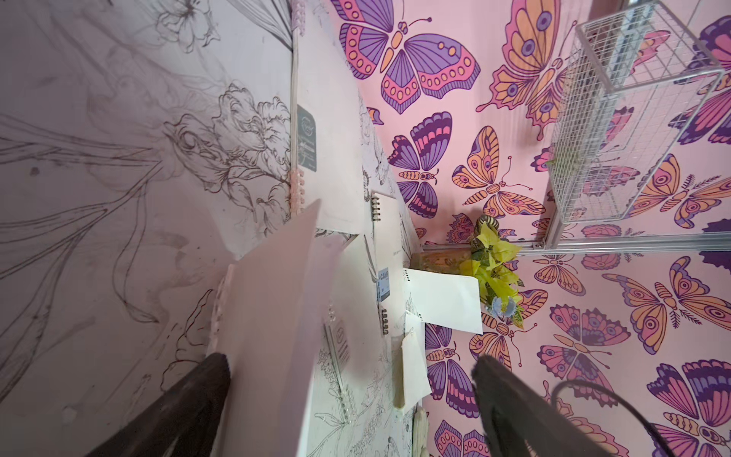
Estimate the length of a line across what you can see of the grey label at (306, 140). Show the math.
True span ≈ 6.5 cm
Opposite edges: (305, 110), (307, 167)
Apparent span = √((307 - 305)² + (167 - 110)²) = 57 px
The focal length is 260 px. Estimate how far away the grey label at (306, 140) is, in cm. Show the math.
Depth = focal length · true span / apparent span = 260 · 6.5 / 57 = 29.6 cm
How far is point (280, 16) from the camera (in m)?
0.28
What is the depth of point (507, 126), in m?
0.54
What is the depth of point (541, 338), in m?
0.74
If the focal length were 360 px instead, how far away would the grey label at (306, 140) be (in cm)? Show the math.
Depth = focal length · true span / apparent span = 360 · 6.5 / 57 = 41.1 cm
